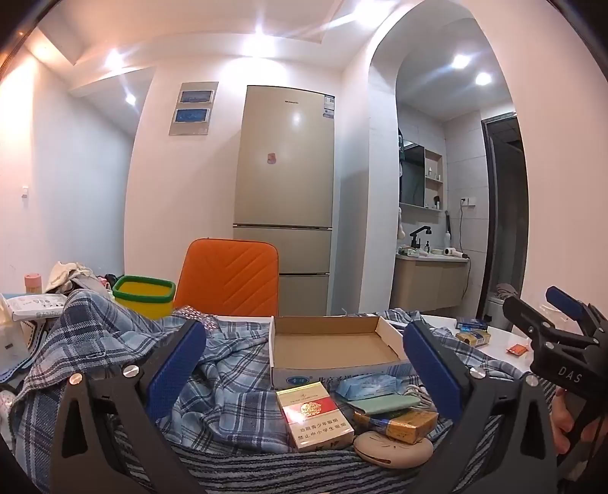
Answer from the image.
Measured across, the fridge comes to 0.512 metres.
The yellow bin at (148, 297) and the beige round case at (368, 443) are 0.426 metres apart.
For the fridge versus the beige round case, the deeper object is the fridge.
